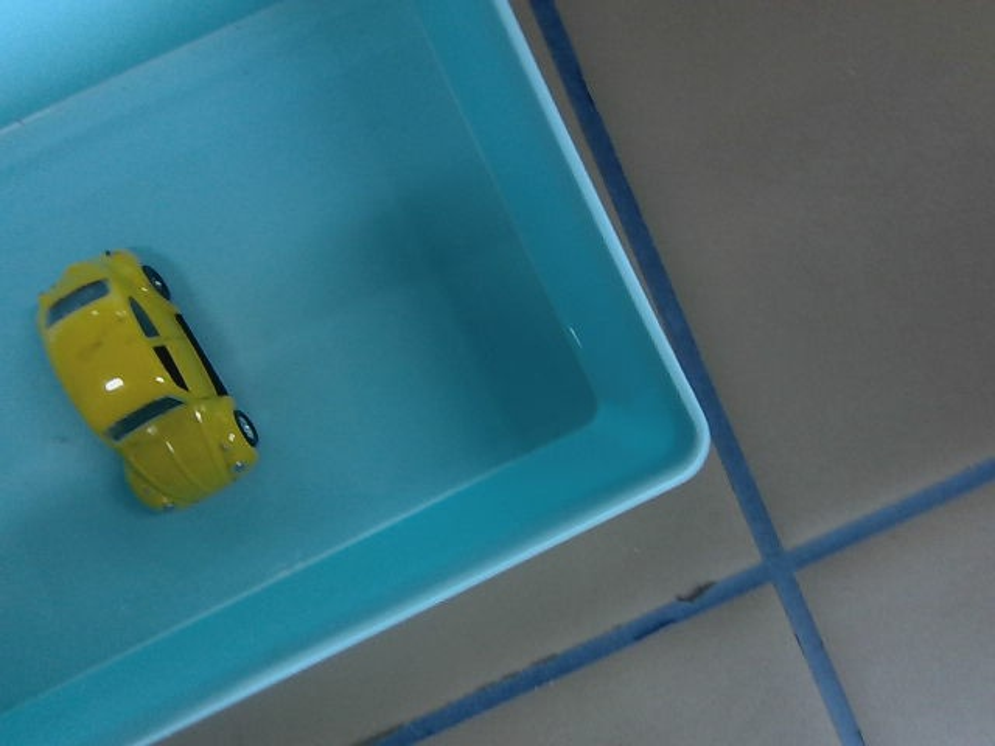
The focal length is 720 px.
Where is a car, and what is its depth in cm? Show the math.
Position in the image: (126, 356)
Edge pixels: (72, 266), (212, 492)
Span in pixels = sqrt((212 - 72)**2 + (492 - 266)**2) = 266 px
Actual span ~ 10.3 cm
Depth = focal length * actual span / span in pixels = 720 * 10.3 / 266 = 27.9 cm
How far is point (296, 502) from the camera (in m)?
0.31
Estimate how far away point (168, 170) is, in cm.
30.4
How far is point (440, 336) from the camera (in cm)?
31.0
